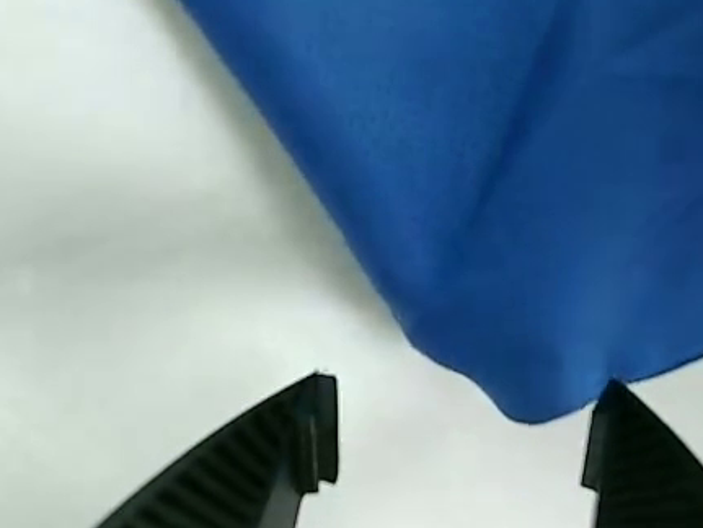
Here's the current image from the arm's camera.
Q: What's the extra depth of the point at 286,316 beyond the point at 374,139? Use m.
A: The point at 286,316 is farther from the camera than the point at 374,139 by 0.026 metres.
Q: Is the point at 421,481 more remote from the camera than the point at 61,5? (yes/no)
A: yes
Q: Which is at less depth: the point at 423,96 or the point at 90,378?
A: Of the point at 423,96 and the point at 90,378, the lower depth value goes to the point at 423,96.
Q: What is the depth value of the point at 615,504? Use m.
A: The depth at the point at 615,504 is 0.095 metres.
